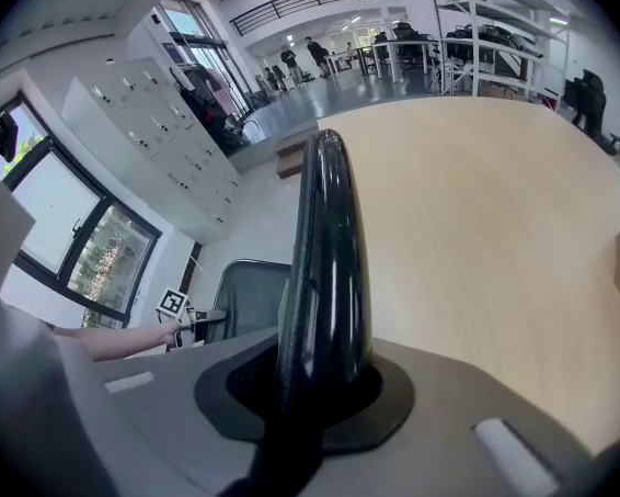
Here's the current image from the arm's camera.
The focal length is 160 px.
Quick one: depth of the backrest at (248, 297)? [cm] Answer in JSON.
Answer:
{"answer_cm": 42.4}
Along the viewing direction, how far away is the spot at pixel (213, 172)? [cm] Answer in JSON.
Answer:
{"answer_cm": 145.1}
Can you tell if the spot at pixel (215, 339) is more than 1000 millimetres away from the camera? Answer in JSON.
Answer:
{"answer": false}
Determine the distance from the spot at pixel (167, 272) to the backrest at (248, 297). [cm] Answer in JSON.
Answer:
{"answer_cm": 142.0}
